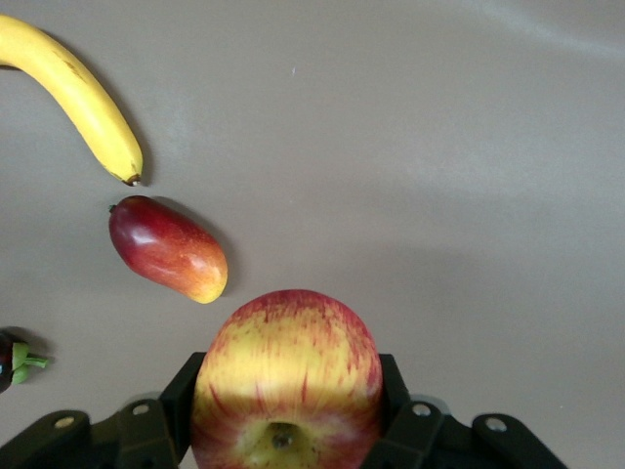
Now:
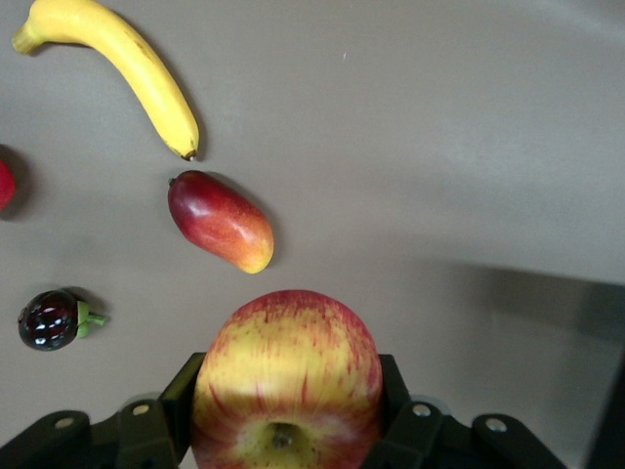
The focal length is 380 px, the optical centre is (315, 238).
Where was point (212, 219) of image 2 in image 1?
[156, 247]
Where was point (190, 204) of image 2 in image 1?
[132, 232]
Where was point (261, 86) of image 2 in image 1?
[207, 105]
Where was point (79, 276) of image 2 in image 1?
[17, 314]
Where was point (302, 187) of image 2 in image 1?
[256, 208]
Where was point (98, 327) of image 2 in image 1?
[39, 370]
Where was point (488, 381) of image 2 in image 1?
[468, 406]
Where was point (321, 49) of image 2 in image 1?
[269, 65]
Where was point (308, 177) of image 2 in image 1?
[262, 198]
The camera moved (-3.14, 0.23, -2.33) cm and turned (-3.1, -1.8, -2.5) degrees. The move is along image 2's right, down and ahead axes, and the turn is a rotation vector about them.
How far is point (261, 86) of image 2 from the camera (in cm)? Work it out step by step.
Same point in image 1: (207, 105)
Lens distortion: small
Corrected for the turn = (207, 105) rotated by (3.1, 1.8, 2.5) degrees = (224, 78)
Disparity in x = 224 - 261 = -37 px
Pixels from centre = 224 - 315 = -91 px
Depth = (focal length * move right - pixels from centre * move ahead) / disparity = (380 * (-3.14) - (-91) * (-2.33)) / (-37) = (-1193.2 - 212.03) / (-37) = -1405.23 / (-37) = 38.0 cm
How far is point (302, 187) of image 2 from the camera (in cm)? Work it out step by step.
Same point in image 1: (256, 208)
Lens distortion: small
Corrected for the turn = (256, 208) rotated by (3.1, 1.8, 2.5) degrees = (270, 185)
Disparity in x = 270 - 302 = -32 px
Pixels from centre = 270 - 315 = -45 px
Depth = (focal length * move right - pixels from centre * move ahead) / disparity = (380 * (-3.14) - (-45) * (-2.33)) / (-32) = (-1193.2 - 104.85) / (-32) = -1298.05 / (-32) = 40.6 cm
